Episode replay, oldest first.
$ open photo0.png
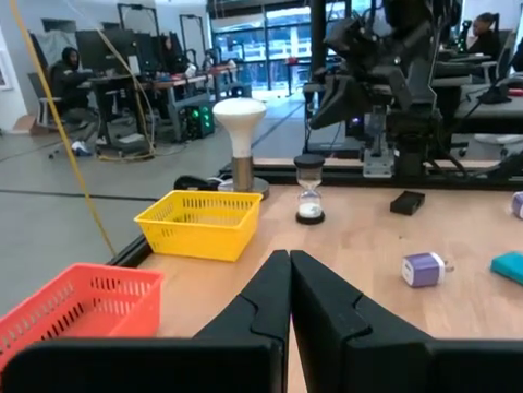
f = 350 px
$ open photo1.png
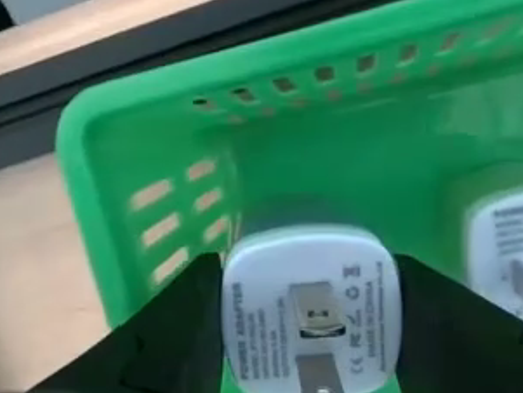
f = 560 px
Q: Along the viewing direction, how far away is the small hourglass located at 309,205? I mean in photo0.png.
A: The small hourglass located at 309,205 sits about 0.548 metres away.
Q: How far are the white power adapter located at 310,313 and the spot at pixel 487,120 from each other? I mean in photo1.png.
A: Straight line: 0.071 metres.
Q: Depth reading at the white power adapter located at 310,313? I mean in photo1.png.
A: The depth is 0.090 metres.
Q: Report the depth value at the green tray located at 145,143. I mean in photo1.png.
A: It's roughly 0.104 metres from the lens.
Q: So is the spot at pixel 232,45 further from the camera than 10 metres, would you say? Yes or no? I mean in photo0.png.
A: no
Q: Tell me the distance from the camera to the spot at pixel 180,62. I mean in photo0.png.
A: Its depth is about 4.219 metres.
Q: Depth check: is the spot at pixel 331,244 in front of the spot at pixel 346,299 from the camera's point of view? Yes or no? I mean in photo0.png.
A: no
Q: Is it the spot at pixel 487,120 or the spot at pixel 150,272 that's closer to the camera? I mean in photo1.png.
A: The spot at pixel 150,272.
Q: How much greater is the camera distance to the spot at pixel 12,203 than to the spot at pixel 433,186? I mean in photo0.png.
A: Close to 2.335 metres.
